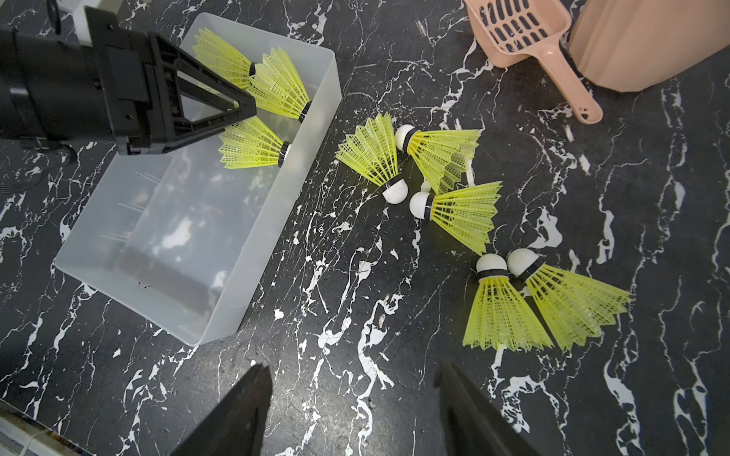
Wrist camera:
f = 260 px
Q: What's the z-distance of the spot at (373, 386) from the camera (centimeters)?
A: About 24.7 centimeters
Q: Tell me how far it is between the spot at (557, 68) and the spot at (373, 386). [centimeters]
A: About 35.9 centimeters
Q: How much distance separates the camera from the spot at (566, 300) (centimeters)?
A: About 20.8 centimeters
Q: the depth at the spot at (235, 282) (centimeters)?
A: About 23.2 centimeters
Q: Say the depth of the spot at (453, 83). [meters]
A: About 0.303 meters
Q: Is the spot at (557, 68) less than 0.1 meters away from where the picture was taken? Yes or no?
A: No
